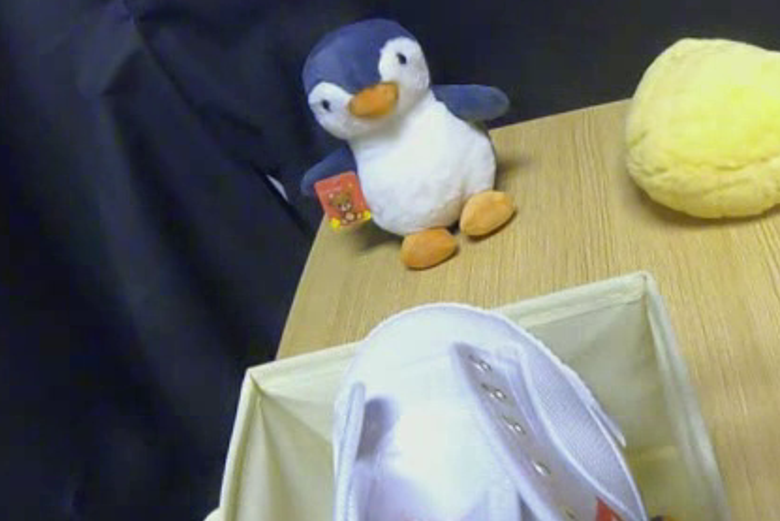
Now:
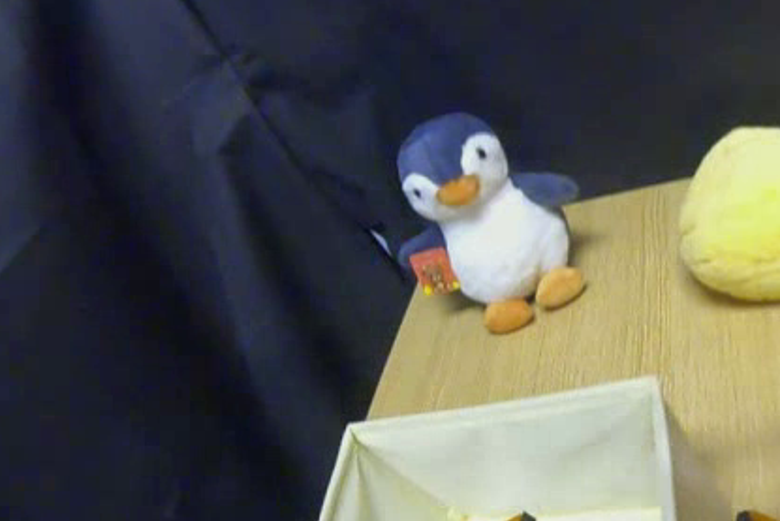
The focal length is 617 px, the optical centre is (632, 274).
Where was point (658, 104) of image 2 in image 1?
[588, 26]
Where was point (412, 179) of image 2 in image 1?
[320, 89]
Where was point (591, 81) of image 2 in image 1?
[513, 2]
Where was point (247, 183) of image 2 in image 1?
[136, 127]
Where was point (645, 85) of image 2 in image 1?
[572, 7]
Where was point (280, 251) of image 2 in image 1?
[171, 201]
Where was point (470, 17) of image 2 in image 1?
out of view
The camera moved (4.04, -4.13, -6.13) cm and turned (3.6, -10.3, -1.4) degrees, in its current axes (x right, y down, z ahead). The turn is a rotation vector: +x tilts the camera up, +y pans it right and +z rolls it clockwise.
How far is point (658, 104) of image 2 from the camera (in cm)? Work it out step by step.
In image 1: (588, 26)
Lens distortion: too large to triangulate
Estimated depth ≈ 72.6 cm
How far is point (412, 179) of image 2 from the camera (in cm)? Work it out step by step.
In image 1: (320, 89)
Lens distortion: too large to triangulate
Estimated depth ≈ 50.4 cm
